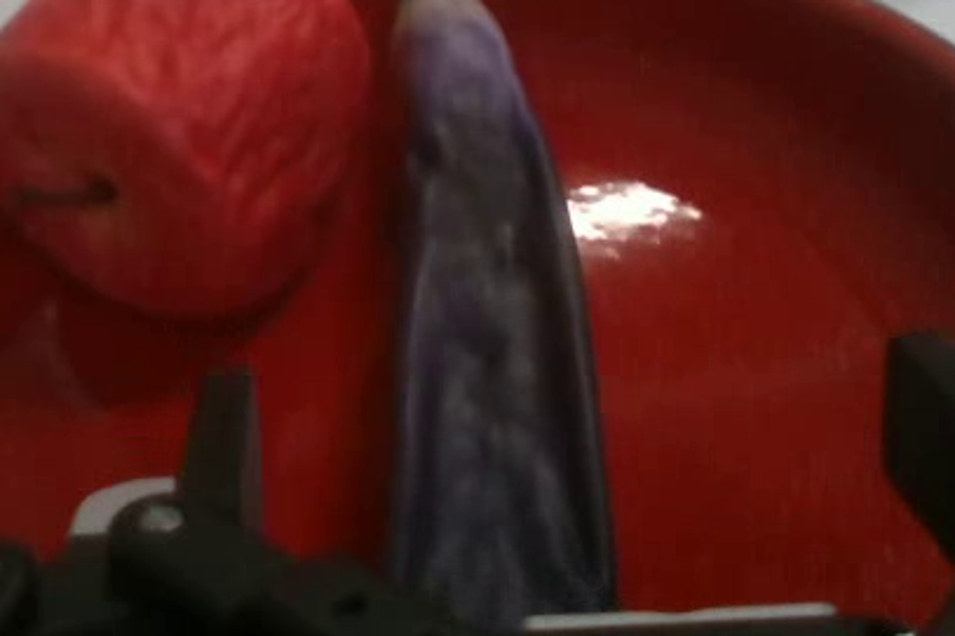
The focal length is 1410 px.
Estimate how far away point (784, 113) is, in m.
0.293
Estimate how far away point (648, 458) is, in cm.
24.8
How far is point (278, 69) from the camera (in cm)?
25.4
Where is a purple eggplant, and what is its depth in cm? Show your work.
Position in the image: (489, 318)
Opposite edges: (404, 293), (585, 293)
Apparent span = 585 - 404 = 181 px
Physical span ≈ 3.0 cm
Distance from the camera = focal length * physical span / apparent span = 1410 * 3.0 / 181 = 23.4 cm
